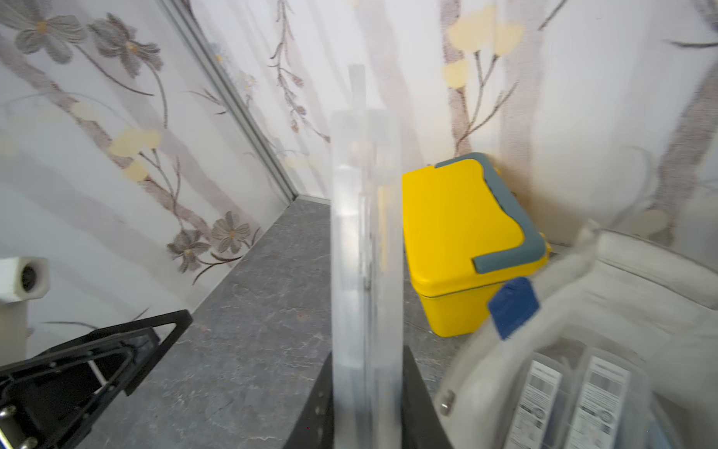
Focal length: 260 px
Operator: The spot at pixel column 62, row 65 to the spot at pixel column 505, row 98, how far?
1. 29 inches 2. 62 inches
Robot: 1
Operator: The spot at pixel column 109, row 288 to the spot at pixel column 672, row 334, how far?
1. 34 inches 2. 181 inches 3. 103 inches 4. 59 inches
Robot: 1
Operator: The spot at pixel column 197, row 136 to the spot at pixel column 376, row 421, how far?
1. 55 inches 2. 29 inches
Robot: 2
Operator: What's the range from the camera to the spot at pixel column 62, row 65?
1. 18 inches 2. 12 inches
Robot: 1
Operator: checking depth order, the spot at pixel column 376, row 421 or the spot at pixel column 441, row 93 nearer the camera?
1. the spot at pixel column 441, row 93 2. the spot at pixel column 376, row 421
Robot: 2
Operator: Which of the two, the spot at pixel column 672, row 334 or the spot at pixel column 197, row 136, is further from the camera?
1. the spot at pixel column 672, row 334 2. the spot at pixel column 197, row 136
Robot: 2
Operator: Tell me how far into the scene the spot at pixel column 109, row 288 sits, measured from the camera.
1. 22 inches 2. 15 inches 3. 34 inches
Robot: 1
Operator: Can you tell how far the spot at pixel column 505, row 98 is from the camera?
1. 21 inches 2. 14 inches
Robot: 2
